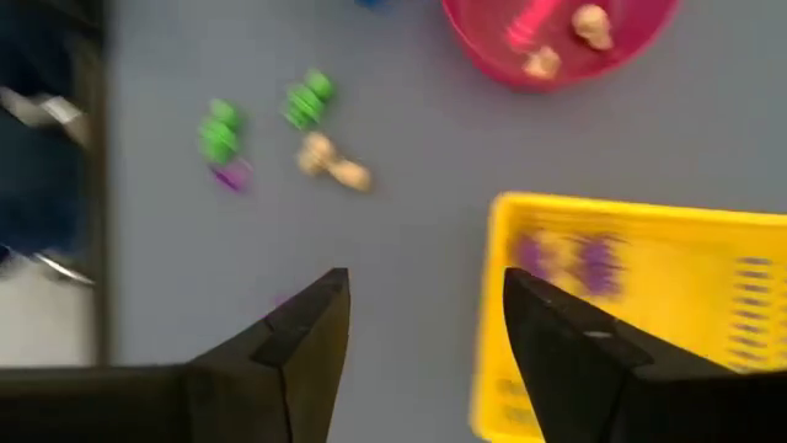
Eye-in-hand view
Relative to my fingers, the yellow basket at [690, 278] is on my right.
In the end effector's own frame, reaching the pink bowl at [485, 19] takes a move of 2 inches to the right, 3 inches up and 7 inches forward.
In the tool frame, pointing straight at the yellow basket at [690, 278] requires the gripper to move down.
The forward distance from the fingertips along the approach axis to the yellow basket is 4 inches.
